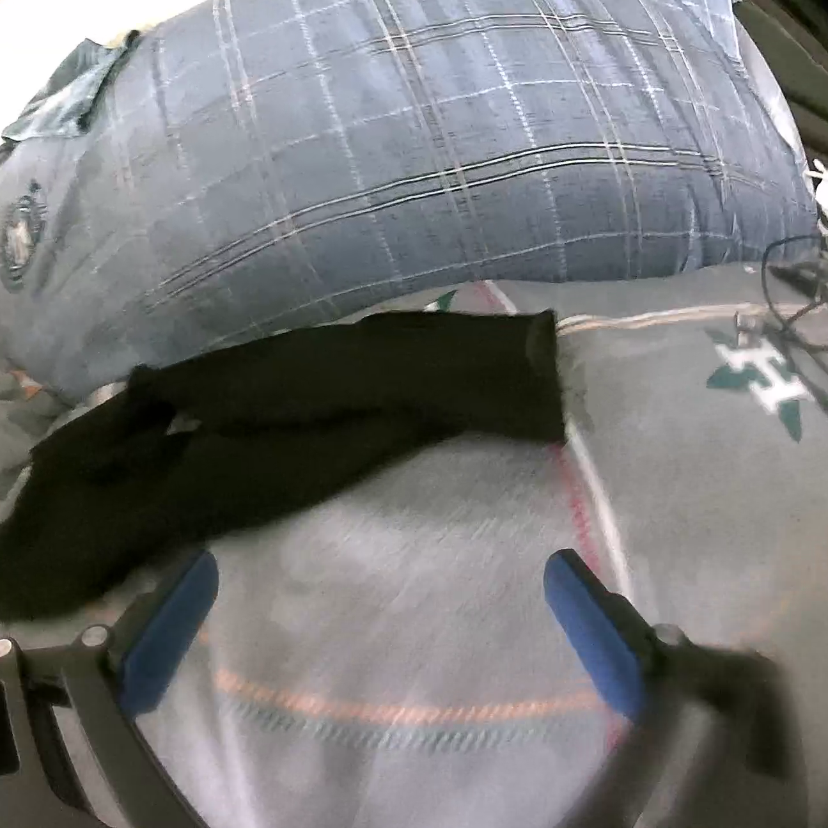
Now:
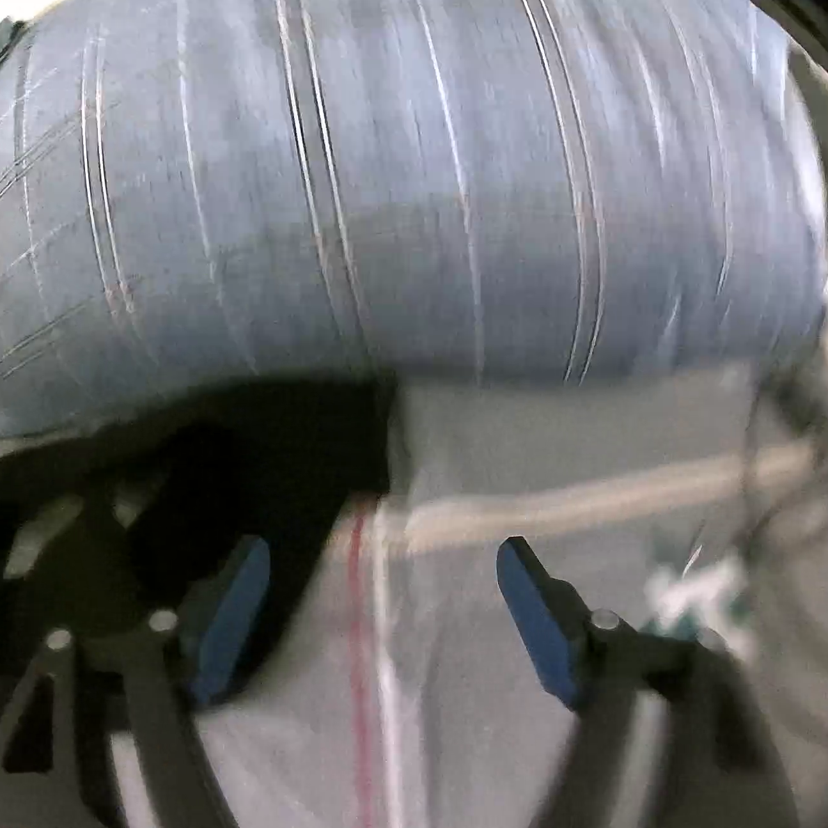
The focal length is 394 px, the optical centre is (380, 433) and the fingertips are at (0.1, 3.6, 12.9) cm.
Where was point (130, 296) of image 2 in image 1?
[293, 225]
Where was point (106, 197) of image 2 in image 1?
[267, 154]
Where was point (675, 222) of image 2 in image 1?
[679, 154]
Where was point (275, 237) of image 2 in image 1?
[412, 178]
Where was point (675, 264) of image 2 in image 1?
[685, 185]
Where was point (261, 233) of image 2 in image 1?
[401, 175]
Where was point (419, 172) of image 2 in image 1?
[503, 132]
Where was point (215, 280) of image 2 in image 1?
[369, 210]
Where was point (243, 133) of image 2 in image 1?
[377, 111]
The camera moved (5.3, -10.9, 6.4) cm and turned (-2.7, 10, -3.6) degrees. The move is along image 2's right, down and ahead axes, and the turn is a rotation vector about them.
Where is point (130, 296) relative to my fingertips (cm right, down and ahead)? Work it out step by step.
Match in image 1: (293, 225)
Lens distortion: too large to triangulate
Depth: about 21.1 cm
Right of the camera: about -16.6 cm
Down from the camera: about -9.1 cm
From the fingertips = (right, down, depth) - fingertips = (-16.6, -9.1, 21.1) - (0.1, 3.6, 12.9) = (-16.7, -12.7, 8.2) cm
Between the fingers? no
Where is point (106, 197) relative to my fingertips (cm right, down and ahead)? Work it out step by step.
Match in image 1: (267, 154)
Lens distortion: too large to triangulate
Depth: about 17.5 cm
Right of the camera: about -17.9 cm
Down from the camera: about -15.4 cm
From the fingertips = (right, down, depth) - fingertips = (-17.9, -15.4, 17.5) - (0.1, 3.6, 12.9) = (-18.0, -19.0, 4.6) cm
Between the fingers? no
